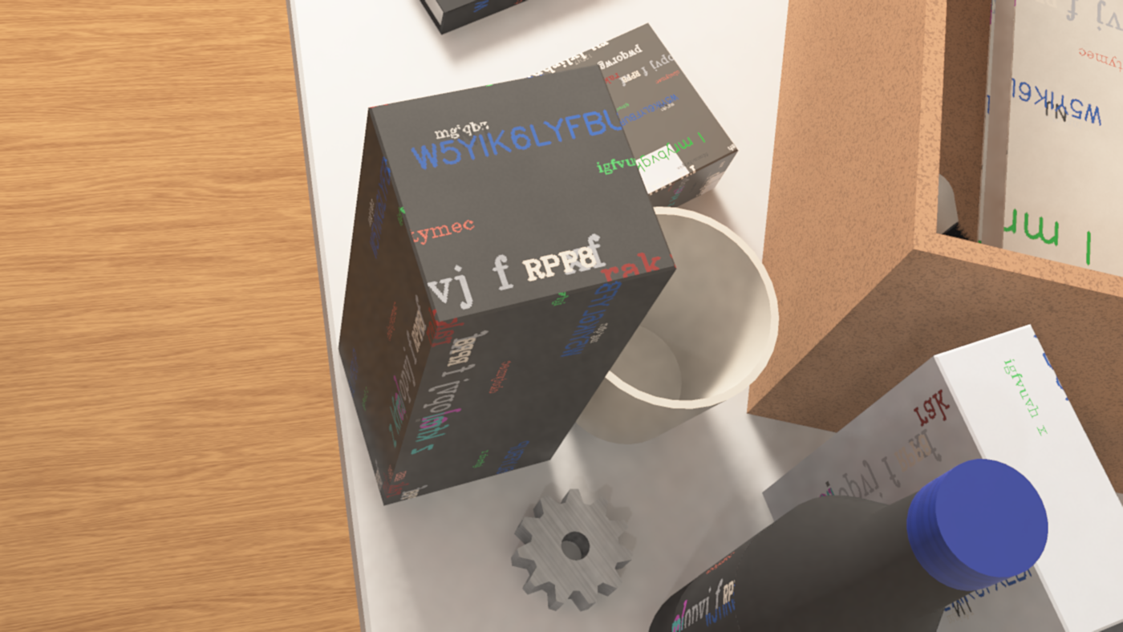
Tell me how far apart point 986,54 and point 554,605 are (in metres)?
0.359

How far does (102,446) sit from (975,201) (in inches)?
35.68

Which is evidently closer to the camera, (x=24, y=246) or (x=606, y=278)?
(x=606, y=278)

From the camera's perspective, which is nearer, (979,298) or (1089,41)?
(979,298)

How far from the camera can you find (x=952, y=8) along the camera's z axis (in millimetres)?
696

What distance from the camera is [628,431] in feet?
1.803

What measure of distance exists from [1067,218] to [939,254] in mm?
151

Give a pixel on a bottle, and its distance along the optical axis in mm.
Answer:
(870, 559), 375 mm

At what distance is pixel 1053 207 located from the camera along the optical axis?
1.843 feet

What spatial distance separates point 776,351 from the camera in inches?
22.36

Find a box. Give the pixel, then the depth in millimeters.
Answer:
[492,275], 378 millimeters

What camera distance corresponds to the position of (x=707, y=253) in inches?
21.24

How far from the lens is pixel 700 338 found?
1.873ft

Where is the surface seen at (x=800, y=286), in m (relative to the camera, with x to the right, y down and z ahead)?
(0.096, -0.012, 0.554)

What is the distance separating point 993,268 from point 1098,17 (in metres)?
0.213

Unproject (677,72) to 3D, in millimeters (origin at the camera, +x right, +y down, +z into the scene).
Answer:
(51, -108, 608)

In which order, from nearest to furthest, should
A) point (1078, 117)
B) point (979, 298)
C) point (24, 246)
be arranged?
point (979, 298), point (1078, 117), point (24, 246)

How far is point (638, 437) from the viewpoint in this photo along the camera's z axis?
0.561m

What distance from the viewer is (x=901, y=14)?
50.3cm
